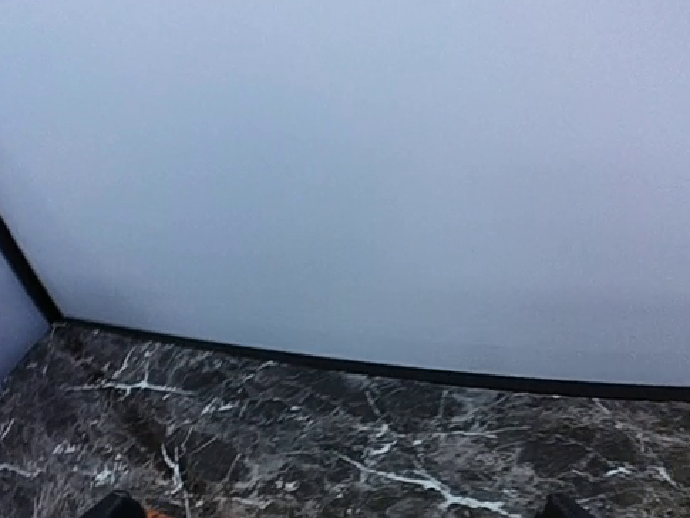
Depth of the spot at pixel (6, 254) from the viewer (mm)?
about 803 mm
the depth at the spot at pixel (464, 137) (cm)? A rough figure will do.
about 41 cm
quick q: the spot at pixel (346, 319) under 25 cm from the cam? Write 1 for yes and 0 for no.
0
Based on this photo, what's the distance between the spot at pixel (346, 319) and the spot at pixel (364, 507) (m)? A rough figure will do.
about 0.23 m
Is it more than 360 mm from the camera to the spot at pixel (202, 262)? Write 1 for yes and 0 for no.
1
